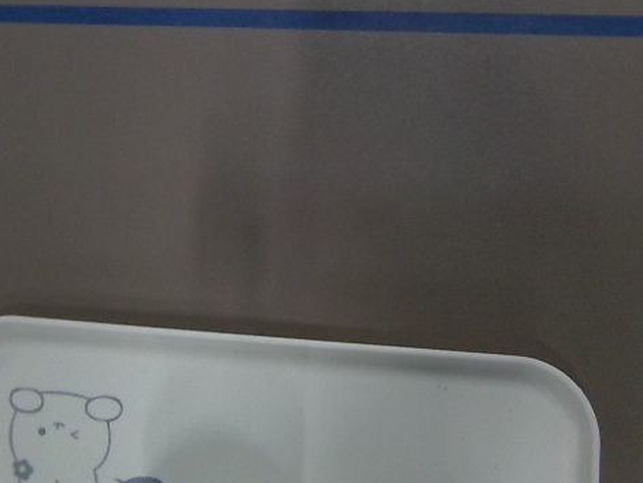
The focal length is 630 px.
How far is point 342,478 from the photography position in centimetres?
30.1

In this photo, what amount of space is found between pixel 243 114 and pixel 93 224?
9.7cm

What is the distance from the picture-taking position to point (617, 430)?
11.58 inches

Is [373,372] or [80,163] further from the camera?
[80,163]

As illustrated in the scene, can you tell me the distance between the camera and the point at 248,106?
12.66 inches

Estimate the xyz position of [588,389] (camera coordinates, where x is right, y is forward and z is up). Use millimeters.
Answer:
(122, 297, -67)

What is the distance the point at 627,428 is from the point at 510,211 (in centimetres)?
11.0

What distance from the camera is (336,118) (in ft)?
1.039

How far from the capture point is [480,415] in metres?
0.296

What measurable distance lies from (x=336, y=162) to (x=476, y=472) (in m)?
0.159

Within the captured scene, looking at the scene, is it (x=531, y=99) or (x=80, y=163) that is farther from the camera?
(x=80, y=163)

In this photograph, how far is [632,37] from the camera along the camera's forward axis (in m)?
0.305

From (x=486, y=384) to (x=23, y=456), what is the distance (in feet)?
0.756

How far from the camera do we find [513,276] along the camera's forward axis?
0.303 metres

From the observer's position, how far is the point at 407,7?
317mm

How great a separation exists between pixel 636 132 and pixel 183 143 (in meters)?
0.221

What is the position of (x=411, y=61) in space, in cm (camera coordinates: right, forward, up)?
(4.5, 31.5, 9.0)

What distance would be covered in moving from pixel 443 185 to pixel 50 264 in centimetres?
20.5

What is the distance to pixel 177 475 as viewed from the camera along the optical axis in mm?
308

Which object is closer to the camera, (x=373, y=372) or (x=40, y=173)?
(x=373, y=372)

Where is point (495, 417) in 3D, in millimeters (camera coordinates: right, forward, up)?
(79, 296, -81)
